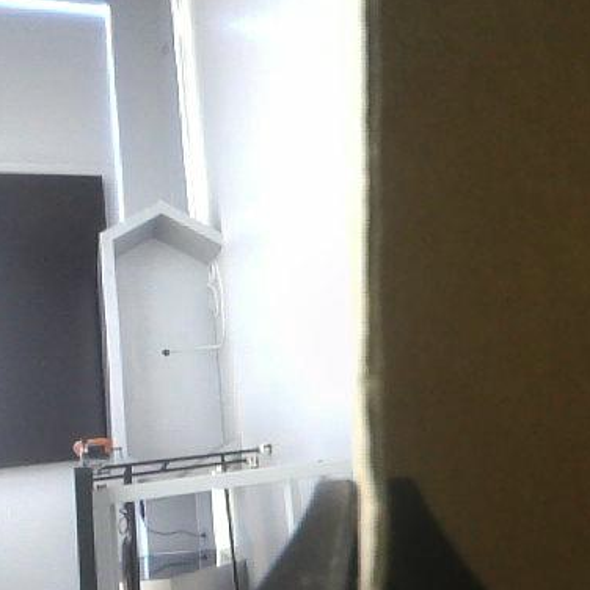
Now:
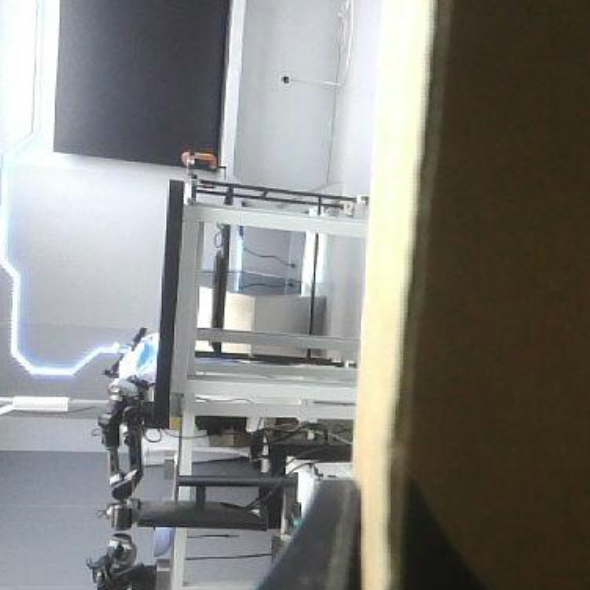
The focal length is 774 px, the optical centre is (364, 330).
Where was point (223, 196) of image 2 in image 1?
[121, 479]
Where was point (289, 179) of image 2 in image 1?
[186, 447]
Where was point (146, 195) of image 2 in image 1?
[37, 498]
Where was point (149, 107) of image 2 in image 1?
[30, 408]
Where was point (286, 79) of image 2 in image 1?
[166, 352]
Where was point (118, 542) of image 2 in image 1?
out of view
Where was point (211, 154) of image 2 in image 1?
[103, 438]
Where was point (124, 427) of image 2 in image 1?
out of view
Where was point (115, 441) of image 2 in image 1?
out of view
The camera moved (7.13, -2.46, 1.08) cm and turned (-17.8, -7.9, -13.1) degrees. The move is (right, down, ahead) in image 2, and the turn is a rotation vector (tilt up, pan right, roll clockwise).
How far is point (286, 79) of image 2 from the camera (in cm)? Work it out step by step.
In image 1: (166, 352)
Lens distortion: small
With the camera's turn undone = (166, 352) rotated by (17.8, 7.9, 13.1) degrees = (298, 75)
Shift in x = 298 - 286 = 12 px
Pixels from centre = 298 - 364 = -66 px
Depth = (focal length * move right - pixels from centre * move ahead) / shift = (774 * 7.13 - (-66) * 1.08) / 12 = (5518.62 - (-71.28)) / 12 = 5589.9 / 12 = 465.8 cm
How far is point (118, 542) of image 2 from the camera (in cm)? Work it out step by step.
In image 1: out of view, so can't triangulate
Depth by eye: about 258.3 cm
